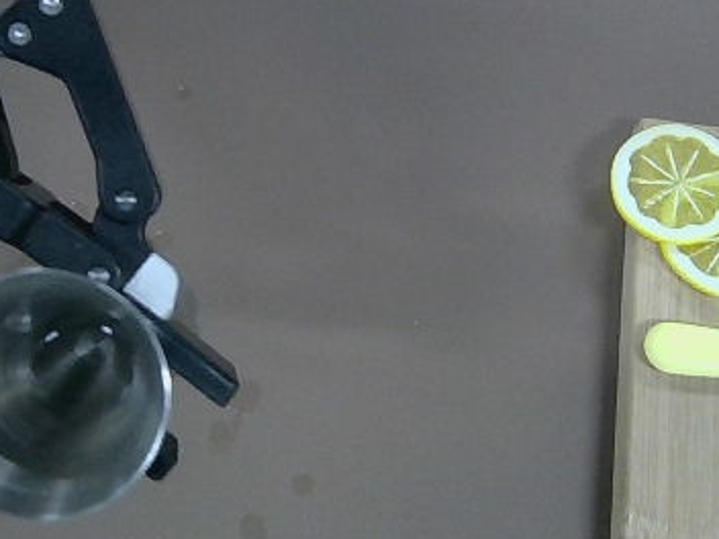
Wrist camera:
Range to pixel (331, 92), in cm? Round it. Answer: Looks like 46 cm.
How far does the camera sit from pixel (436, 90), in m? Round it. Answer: About 0.47 m from the camera.
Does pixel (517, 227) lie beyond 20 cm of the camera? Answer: Yes.
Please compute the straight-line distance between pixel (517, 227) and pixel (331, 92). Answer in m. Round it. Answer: My estimate is 0.11 m.
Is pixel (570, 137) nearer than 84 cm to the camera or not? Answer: Yes.
